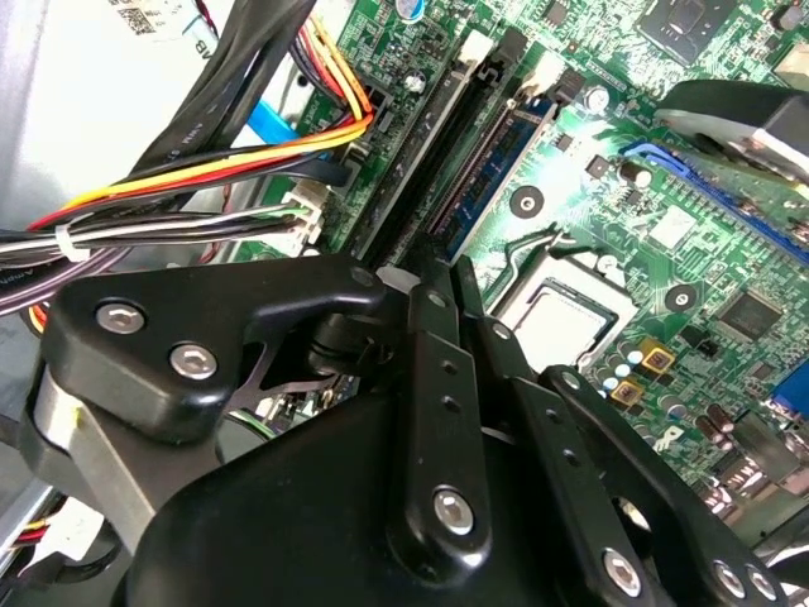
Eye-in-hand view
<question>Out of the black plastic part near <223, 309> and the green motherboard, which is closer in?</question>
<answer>The black plastic part</answer>
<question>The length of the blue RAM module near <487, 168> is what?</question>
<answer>5.4 cm</answer>
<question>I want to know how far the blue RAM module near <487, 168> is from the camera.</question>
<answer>16.0 cm</answer>
